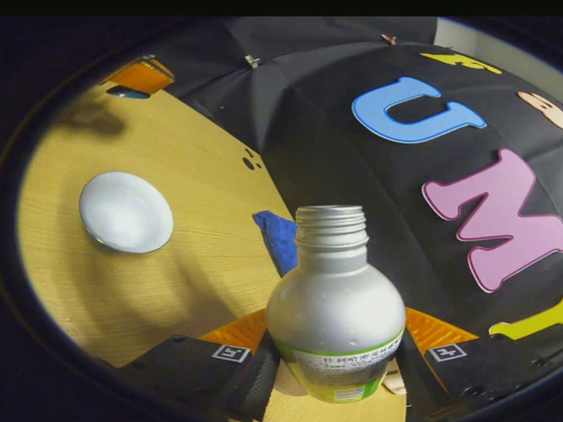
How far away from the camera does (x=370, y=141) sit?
1.877 ft

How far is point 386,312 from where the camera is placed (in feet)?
0.25

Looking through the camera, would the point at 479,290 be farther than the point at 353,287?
Yes

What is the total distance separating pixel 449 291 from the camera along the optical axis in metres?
0.36

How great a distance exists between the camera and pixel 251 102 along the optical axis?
2.347 feet

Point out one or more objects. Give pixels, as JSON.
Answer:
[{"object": "teacup", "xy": [125, 212]}, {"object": "silver water bottle", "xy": [335, 302]}, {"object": "blue towel", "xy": [282, 238]}]

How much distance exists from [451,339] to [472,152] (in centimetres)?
57.0

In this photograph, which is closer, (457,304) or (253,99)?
(457,304)

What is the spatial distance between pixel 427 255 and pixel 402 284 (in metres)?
0.10

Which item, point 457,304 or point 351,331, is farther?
point 457,304

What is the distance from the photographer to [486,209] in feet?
1.12

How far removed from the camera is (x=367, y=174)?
562 millimetres

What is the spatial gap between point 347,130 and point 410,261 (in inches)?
18.51

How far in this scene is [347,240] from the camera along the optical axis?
85mm

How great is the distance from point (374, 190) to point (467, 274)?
1.117 ft

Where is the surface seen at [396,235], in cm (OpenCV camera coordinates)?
(27.7, 6.0, 47.8)

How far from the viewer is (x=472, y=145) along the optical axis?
1.278 ft

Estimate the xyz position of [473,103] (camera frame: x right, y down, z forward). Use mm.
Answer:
(528, -414, 398)
